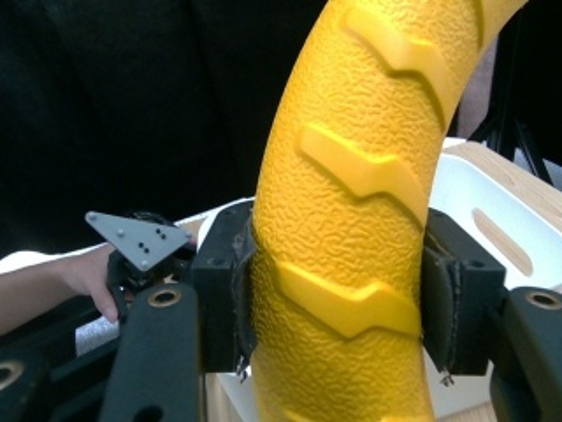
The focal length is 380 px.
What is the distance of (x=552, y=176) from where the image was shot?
4.774 ft

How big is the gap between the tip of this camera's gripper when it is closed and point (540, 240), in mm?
245

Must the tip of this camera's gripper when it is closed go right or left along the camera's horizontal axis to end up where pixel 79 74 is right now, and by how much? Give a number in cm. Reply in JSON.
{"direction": "left", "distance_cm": 59.4}

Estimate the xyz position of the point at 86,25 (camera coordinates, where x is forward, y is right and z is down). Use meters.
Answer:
(1.059, -0.528, -0.506)

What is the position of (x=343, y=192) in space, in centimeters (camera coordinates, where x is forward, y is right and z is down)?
(7.3, 1.2, -0.4)

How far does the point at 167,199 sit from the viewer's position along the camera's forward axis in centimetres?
141.8

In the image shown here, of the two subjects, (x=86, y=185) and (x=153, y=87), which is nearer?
(x=153, y=87)

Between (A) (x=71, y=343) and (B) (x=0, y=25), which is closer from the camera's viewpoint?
(A) (x=71, y=343)

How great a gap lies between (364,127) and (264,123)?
1343 millimetres

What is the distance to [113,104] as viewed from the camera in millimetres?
1194

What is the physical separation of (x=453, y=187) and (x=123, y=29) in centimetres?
105.5

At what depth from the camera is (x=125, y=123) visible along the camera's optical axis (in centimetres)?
123.4

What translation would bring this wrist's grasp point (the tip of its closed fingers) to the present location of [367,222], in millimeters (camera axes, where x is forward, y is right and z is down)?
(-39, 3, -4)

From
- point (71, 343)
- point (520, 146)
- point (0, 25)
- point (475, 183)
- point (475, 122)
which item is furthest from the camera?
point (475, 122)

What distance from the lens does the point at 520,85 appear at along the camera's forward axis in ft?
4.097

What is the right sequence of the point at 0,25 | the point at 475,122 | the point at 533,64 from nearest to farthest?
1. the point at 0,25
2. the point at 533,64
3. the point at 475,122

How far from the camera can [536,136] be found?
1.303 m

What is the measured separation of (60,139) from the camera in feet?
3.986

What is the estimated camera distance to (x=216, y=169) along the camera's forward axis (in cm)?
141.7

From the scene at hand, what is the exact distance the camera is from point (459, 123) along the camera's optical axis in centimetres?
151.3

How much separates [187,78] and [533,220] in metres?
1.132

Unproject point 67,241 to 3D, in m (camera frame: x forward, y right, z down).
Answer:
(1.420, -0.775, 0.112)

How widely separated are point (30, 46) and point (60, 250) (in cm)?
71.3

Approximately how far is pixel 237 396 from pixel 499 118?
1.420 meters

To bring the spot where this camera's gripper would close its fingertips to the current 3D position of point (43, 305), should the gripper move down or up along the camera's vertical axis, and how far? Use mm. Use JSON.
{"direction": "down", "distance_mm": 108}

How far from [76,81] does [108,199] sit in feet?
1.331

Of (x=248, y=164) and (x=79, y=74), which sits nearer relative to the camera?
(x=79, y=74)
